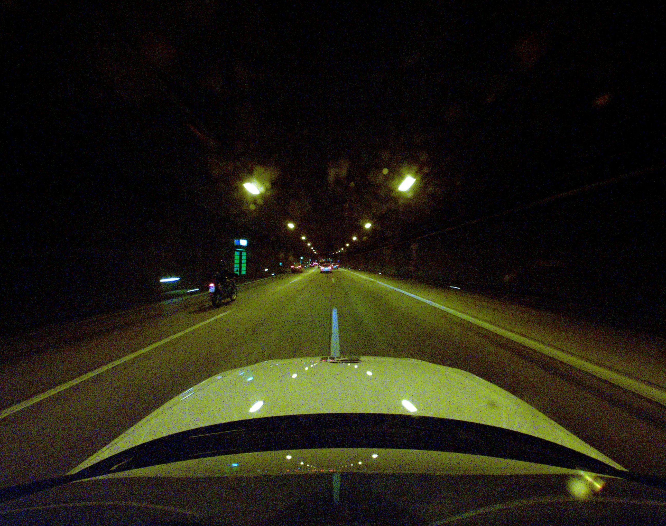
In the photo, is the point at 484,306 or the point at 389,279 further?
the point at 389,279

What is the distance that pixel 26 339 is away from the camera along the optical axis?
5.43m

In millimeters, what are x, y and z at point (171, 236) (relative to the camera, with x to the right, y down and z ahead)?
(-8771, -1279, 13175)

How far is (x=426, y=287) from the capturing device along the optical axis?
581 inches

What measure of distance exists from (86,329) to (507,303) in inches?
486

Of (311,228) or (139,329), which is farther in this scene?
(311,228)

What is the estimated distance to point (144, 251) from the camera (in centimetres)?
1139

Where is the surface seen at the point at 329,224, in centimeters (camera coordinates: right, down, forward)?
(-75, -331, 2247)

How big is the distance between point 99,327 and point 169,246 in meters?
7.54

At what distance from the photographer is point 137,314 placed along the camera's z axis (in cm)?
813

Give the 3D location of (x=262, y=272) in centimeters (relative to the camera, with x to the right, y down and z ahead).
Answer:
(-941, 142, 3133)

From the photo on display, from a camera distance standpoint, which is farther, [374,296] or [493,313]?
[374,296]

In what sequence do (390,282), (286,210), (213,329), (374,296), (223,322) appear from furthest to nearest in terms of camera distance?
(390,282)
(286,210)
(374,296)
(223,322)
(213,329)

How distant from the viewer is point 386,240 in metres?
31.2

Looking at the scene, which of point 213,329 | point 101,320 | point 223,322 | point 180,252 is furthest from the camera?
point 180,252

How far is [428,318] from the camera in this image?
6.58 metres

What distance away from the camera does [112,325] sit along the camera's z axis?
6.59m

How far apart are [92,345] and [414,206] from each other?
14602 millimetres

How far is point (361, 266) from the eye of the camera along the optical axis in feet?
189

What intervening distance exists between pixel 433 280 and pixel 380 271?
19287mm

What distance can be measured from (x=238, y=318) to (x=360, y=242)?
3443 cm

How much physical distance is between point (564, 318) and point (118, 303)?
14.5 m

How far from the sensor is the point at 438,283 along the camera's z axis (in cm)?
1561
